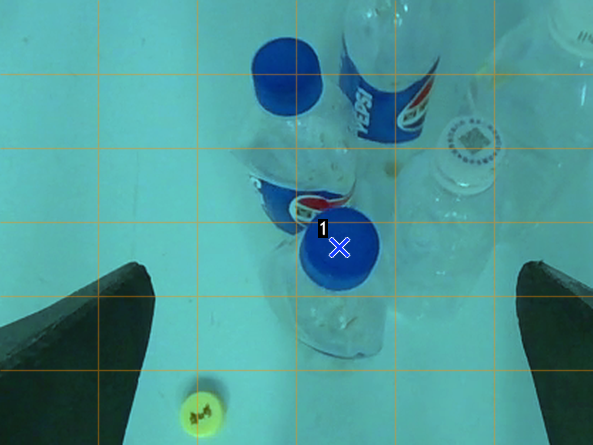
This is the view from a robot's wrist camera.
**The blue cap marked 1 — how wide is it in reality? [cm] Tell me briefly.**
Around 2.8 centimetres across.

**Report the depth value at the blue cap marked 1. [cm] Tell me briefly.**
Maybe 22.5 centimetres.

